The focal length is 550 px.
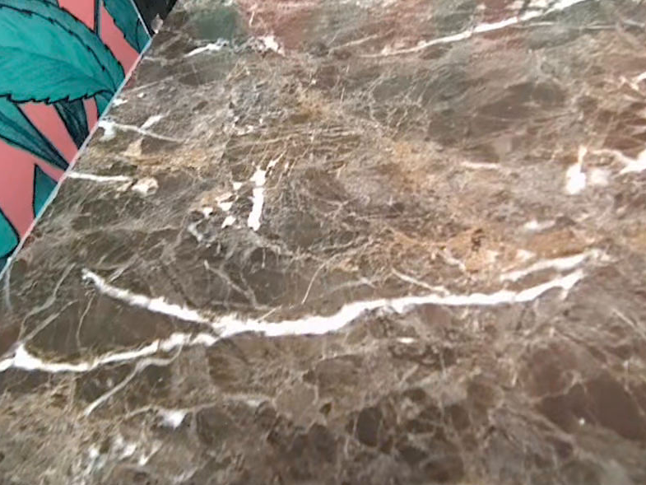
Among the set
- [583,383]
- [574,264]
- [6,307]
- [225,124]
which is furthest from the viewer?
[225,124]

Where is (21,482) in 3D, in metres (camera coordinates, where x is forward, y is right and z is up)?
(0.218, -0.118, -0.087)

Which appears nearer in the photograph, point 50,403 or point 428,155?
point 50,403

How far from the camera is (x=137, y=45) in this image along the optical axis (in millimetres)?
493

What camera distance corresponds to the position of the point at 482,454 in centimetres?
18.4

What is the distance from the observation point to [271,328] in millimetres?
234

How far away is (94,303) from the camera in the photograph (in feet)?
0.876

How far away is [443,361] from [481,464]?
37 mm

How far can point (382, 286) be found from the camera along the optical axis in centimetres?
23.3

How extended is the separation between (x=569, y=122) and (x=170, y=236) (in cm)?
20.3

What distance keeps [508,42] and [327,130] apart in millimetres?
114

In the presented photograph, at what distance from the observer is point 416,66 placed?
319mm

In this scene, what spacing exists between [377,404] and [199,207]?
0.141m

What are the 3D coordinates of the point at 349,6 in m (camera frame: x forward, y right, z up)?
(0.375, 0.018, 0.152)

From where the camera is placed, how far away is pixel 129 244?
0.286m

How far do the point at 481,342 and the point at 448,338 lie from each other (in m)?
0.012

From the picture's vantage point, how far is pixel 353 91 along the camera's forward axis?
31.9cm

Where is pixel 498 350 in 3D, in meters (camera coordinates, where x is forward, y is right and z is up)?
(0.205, 0.064, -0.037)

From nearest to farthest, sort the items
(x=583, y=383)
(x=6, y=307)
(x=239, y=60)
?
(x=583, y=383) → (x=6, y=307) → (x=239, y=60)

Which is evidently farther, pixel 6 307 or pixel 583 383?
pixel 6 307

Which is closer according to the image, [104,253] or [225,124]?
[104,253]

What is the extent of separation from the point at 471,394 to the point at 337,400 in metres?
0.048

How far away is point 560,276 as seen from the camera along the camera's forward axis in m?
0.216
